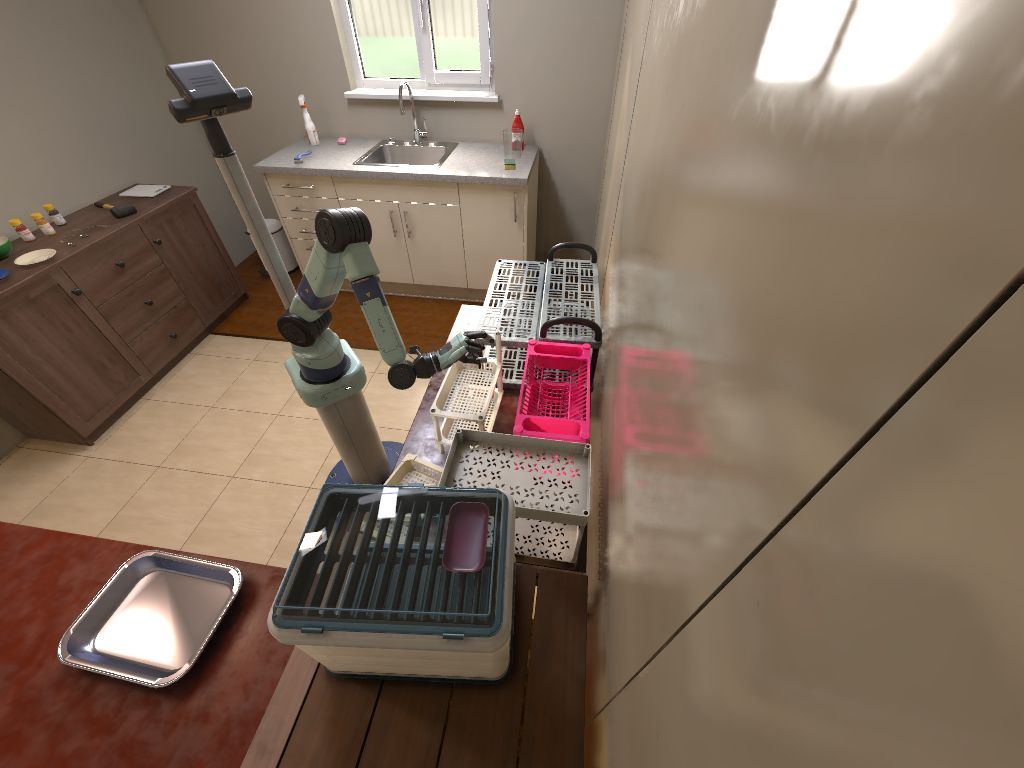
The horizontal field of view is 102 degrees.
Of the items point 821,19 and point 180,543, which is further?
point 180,543

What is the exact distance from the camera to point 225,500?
1926 millimetres

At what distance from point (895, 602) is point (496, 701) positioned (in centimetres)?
88.0

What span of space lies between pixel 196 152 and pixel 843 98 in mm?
3985

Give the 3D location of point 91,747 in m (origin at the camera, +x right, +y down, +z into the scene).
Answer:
(-0.864, 0.747, 0.854)

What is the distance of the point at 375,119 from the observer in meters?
2.775

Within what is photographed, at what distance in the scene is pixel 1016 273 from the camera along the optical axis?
0.130 metres

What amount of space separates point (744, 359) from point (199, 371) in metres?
3.058

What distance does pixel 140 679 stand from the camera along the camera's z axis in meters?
0.899

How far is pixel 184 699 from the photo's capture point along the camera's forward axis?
0.910 meters

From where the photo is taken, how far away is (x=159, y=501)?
6.316 feet

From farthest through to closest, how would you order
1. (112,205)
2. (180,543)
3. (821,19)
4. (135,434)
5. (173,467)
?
(112,205) > (135,434) > (173,467) > (180,543) > (821,19)

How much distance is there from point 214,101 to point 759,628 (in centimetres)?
133.8

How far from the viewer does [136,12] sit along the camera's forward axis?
98.59 inches

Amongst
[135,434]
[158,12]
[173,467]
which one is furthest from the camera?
[158,12]

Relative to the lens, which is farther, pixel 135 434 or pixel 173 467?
pixel 135 434

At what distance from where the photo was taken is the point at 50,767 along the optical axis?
2.734 feet

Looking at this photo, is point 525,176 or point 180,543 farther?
point 525,176

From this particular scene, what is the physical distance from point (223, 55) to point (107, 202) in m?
1.187

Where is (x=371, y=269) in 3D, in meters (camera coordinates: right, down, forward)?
(-0.345, -0.281, 1.020)

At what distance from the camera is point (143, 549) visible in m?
1.146

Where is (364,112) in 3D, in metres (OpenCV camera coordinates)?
(-0.978, -1.799, 2.755)

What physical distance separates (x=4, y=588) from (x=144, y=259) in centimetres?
186.8
